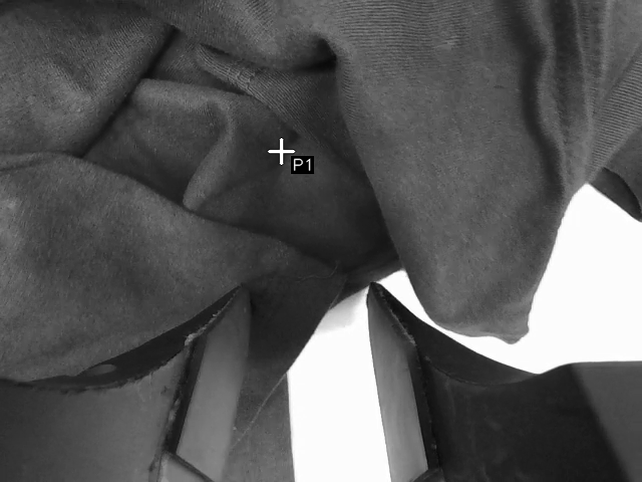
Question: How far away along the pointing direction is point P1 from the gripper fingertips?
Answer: 2.5 centimetres.

